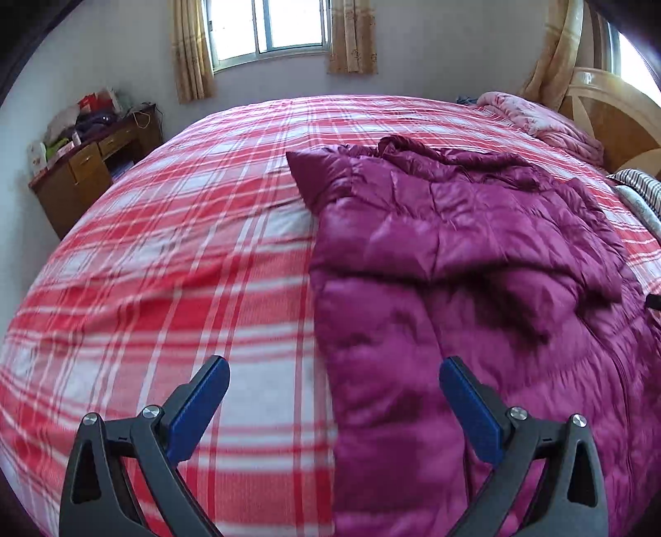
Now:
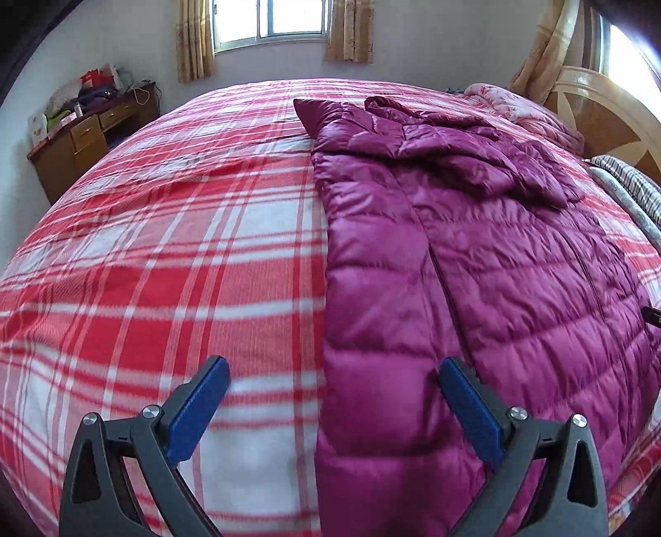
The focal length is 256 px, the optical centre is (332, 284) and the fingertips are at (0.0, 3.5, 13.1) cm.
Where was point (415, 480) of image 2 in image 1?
out of view
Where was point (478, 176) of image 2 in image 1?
[542, 315]
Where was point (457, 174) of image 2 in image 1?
[514, 306]
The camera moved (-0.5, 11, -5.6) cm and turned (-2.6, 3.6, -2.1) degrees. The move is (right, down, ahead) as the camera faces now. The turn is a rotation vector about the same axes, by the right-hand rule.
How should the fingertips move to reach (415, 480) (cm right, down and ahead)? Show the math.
Match in image 1: out of view, so can't triangulate
Depth by eye ~ 7.6 cm
Right of the camera ~ 3.3 cm
Down from the camera ~ 7.9 cm
Offset = (right, down, depth) - fingertips = (3.3, 7.9, 7.6) - (0.0, 3.5, 13.1) = (3.3, 4.4, -5.5) cm
Between the fingers? no
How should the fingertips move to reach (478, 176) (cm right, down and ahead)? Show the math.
Match in image 1: (542, 315)
Lens distortion: too large to triangulate
Depth by eye ~ 17.9 cm
Right of the camera ~ 12.5 cm
Down from the camera ~ -9.3 cm
Offset = (right, down, depth) - fingertips = (12.5, -9.3, 17.9) - (0.0, 3.5, 13.1) = (12.5, -12.8, 4.8) cm
Between the fingers? no
